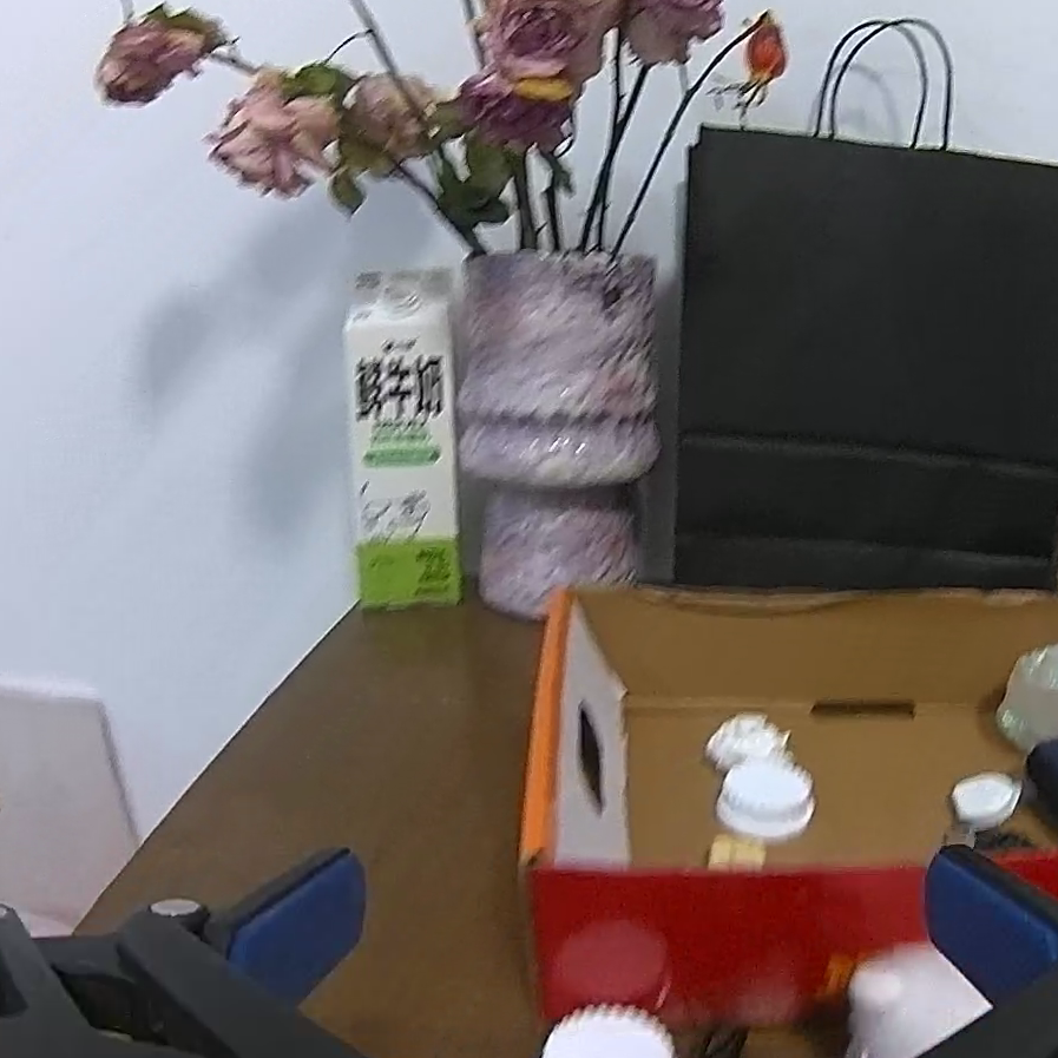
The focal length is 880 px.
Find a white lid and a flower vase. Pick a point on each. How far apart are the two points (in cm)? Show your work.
White lid: pixel (748, 738), depth ~ 41.1 cm
Flower vase: pixel (558, 334), depth ~ 51.0 cm
Offset across the image ~ 25.2 cm
Depth offset = 51.0 - 41.1 = 9.9 cm
Total distance = sqrt(offset across the image**2 + depth offset**2) = sqrt(25.2**2 + 9.9**2) = 27.1 cm
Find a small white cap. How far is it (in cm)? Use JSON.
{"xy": [604, 1052], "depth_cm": 23.6}
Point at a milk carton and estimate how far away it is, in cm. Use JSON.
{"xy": [401, 376], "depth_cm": 55.4}
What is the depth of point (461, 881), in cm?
33.8
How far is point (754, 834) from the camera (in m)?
0.364
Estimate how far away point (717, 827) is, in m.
0.372
